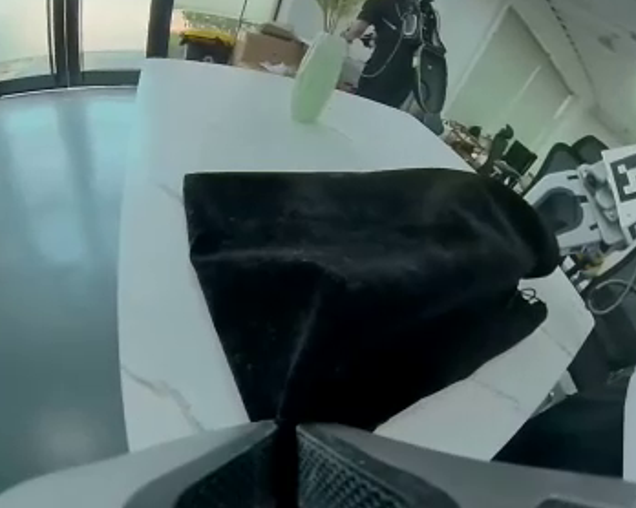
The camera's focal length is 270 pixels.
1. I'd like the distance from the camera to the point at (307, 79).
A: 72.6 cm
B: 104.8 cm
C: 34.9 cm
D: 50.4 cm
C: 34.9 cm
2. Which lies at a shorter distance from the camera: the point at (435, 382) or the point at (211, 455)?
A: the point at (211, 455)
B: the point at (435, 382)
A: the point at (211, 455)
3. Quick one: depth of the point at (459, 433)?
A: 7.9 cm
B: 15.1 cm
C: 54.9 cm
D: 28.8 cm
B: 15.1 cm
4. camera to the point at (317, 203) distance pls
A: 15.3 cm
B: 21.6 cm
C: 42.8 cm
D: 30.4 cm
B: 21.6 cm
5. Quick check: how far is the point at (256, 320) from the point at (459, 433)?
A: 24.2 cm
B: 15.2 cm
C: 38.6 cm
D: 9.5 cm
B: 15.2 cm
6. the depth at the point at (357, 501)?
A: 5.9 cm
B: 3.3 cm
A: 5.9 cm
